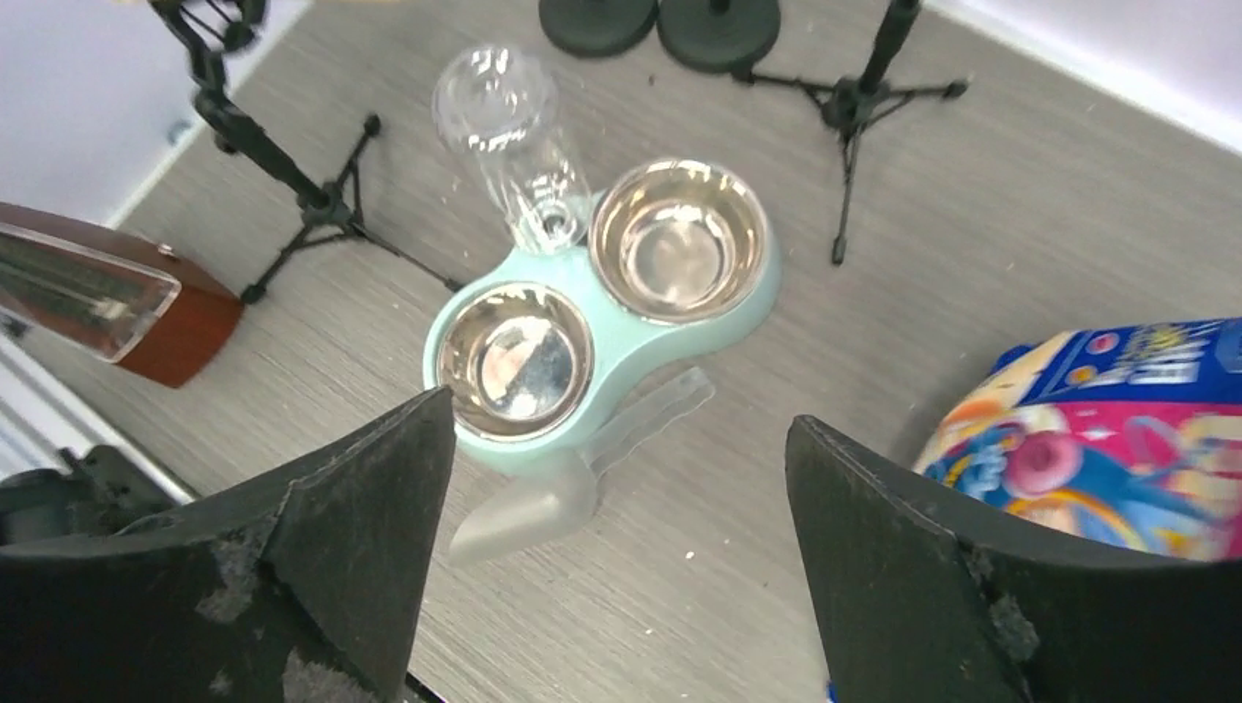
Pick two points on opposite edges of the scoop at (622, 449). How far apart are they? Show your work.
Physical size ≈ 22.8 cm
Endpoints: (464, 564), (712, 385)
Apparent size = √((712 - 464)² + (564 - 385)²) = 306 px
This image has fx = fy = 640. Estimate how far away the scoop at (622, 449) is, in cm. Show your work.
Distance = focal length · physical size / apparent size = 640 · 22.8 / 306 = 47.7 cm
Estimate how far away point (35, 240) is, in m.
0.40
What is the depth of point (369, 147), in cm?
57.6
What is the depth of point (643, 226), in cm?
50.9
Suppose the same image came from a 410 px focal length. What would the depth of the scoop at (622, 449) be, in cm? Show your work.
Distance = focal length · physical size / apparent size = 410 · 22.8 / 306 = 30.5 cm
